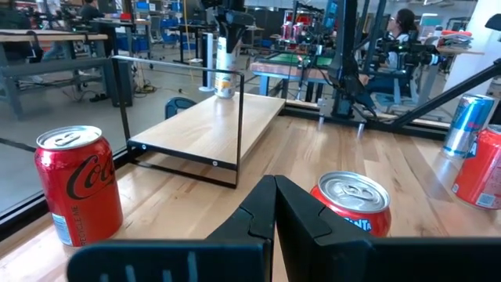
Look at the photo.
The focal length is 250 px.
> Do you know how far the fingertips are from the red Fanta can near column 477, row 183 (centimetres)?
43.2
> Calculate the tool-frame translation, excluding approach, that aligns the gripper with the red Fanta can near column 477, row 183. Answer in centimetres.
33.2 right / 13.2 down
